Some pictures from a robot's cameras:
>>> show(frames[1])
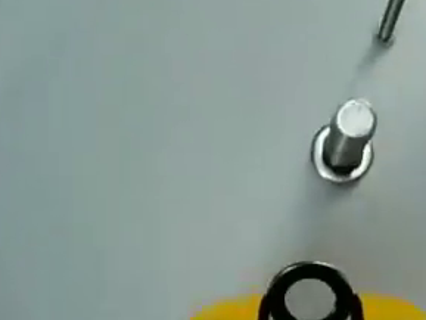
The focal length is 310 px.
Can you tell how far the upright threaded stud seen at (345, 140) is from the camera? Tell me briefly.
Somewhere near 0.12 metres.
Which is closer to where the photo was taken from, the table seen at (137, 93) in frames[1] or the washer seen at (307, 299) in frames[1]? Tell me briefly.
the washer
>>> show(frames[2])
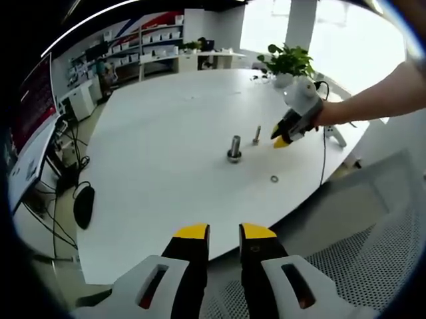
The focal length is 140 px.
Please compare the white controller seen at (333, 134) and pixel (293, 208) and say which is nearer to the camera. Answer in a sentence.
Pixel (293, 208) is in front.
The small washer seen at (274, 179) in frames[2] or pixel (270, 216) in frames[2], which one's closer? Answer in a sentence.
Pixel (270, 216) in frames[2] is the nearer one.
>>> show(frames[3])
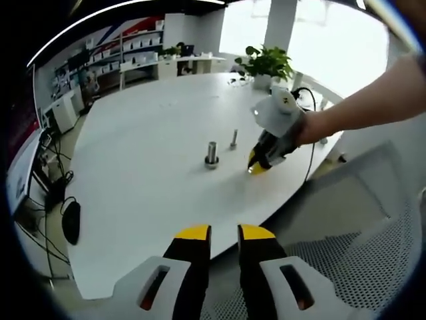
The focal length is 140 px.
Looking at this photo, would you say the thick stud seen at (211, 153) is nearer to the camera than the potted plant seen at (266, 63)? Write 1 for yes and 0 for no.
1
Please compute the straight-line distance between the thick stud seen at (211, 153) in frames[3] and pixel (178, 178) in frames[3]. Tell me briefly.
~0.10 metres
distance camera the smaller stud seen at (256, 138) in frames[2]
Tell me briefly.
Estimated at 0.39 metres.
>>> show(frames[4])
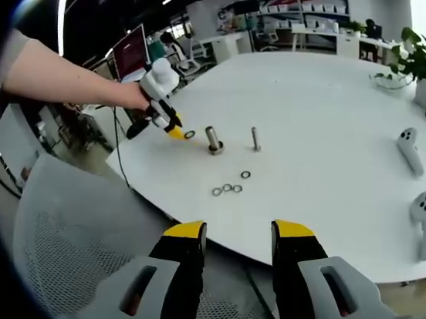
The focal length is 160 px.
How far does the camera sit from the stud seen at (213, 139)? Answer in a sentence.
Its depth is about 0.36 metres.
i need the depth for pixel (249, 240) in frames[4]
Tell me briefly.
0.23 metres.
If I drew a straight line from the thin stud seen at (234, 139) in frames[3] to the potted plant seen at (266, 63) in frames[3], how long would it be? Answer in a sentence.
They're about 0.75 metres apart.
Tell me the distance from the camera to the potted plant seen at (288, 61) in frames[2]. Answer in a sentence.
It's roughly 0.69 metres from the lens.
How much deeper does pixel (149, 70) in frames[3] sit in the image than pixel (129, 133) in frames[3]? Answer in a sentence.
Pixel (149, 70) in frames[3] is farther by 3.22 metres.
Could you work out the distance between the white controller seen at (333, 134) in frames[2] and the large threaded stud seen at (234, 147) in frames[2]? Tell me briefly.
Estimated: 0.48 metres.
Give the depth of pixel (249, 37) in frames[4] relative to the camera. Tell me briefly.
Depth: 3.13 metres.
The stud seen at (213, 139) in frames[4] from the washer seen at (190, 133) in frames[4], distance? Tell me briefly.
~0.15 metres
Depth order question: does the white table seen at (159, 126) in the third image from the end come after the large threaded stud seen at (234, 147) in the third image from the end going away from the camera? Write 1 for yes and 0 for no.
1
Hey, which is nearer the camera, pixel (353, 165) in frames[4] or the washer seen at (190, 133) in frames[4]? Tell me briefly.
Pixel (353, 165) in frames[4], by the look of it.
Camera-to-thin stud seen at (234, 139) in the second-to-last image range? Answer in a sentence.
The camera is 0.39 metres from the thin stud seen at (234, 139) in the second-to-last image.
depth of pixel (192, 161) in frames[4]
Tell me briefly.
0.39 metres, roughly.
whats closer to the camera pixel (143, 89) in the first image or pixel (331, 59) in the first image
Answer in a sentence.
The closer one is pixel (331, 59) in the first image.
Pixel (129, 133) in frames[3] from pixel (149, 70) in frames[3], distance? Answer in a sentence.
I'd say 4.97 metres.
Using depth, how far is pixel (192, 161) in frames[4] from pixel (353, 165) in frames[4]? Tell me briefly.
approx 0.36 metres
